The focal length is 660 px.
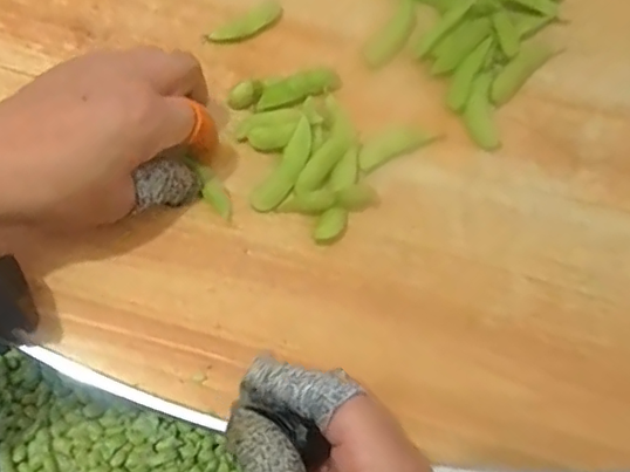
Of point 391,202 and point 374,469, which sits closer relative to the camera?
point 374,469

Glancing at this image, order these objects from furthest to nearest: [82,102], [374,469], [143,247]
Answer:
[143,247] → [82,102] → [374,469]

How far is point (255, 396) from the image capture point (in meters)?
0.254

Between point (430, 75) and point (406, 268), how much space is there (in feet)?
0.374

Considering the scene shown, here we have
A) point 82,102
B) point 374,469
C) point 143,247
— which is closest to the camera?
point 374,469

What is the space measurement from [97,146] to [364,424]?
15.4 centimetres

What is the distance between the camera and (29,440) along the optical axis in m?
0.456

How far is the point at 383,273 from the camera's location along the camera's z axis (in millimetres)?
340

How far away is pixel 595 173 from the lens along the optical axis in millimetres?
379

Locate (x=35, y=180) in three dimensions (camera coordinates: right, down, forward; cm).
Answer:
(-11.3, -2.3, 25.9)

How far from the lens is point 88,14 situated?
0.376 m

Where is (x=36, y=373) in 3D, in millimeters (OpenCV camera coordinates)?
(-222, 109, 499)

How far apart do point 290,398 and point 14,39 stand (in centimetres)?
26.4

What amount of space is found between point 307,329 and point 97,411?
24.5 cm

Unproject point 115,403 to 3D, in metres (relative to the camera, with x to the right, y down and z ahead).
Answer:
(-0.154, 0.130, 0.488)

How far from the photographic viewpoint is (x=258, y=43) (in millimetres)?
380

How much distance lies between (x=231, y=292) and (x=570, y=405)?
172 millimetres

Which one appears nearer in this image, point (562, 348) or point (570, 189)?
point (562, 348)

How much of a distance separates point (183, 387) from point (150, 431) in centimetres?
21.5

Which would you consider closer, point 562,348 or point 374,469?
point 374,469

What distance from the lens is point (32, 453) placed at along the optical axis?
45.1 centimetres

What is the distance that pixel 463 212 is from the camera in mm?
359

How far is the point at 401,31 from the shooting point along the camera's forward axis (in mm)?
391
